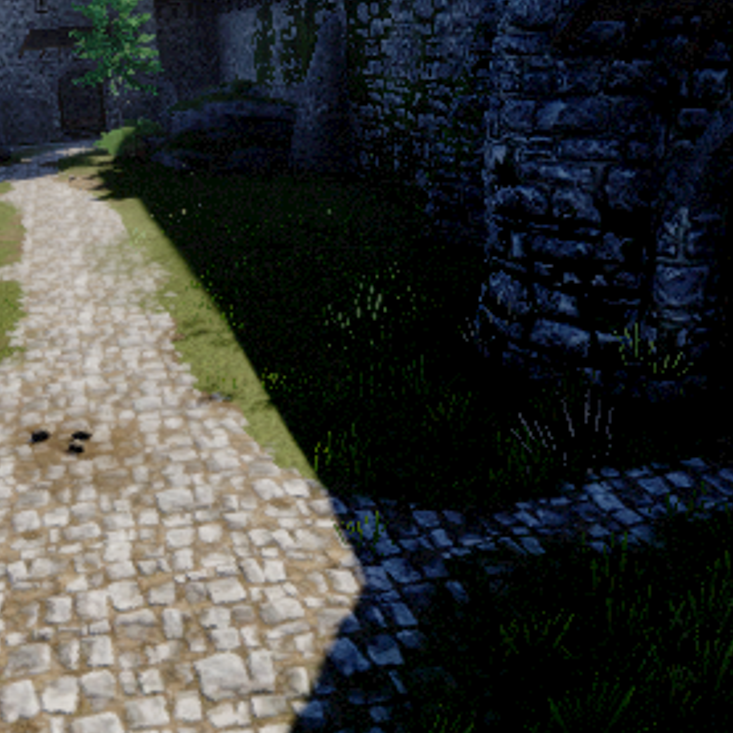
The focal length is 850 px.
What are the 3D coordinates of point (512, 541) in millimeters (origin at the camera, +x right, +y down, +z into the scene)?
(1429, 1824, 9566)

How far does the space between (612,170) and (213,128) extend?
25.6 metres

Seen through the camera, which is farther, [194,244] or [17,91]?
[17,91]

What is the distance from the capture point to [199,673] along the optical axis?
7168 mm

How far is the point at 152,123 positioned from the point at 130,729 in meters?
44.8

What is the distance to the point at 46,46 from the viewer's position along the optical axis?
46.3 m

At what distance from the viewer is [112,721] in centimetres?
655

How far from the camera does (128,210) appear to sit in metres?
26.3

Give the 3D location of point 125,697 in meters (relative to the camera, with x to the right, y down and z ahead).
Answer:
(-2.00, 2.71, 6.80)

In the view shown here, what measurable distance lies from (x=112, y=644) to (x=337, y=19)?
28.5m

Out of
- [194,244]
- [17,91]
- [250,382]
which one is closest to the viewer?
[250,382]

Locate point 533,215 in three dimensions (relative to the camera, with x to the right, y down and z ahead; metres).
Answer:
(2.31, -2.25, 13.14)

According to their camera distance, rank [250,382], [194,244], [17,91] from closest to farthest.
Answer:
[250,382] < [194,244] < [17,91]

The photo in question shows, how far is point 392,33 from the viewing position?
27062 mm

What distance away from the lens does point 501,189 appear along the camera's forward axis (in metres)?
13.5

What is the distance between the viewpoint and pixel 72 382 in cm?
1264

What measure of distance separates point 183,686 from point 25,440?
512 centimetres

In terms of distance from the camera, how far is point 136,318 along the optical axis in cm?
1560

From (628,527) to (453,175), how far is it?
1234 centimetres

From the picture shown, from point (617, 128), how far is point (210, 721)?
929 centimetres

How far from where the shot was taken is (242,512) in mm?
9411

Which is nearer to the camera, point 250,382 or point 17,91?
point 250,382
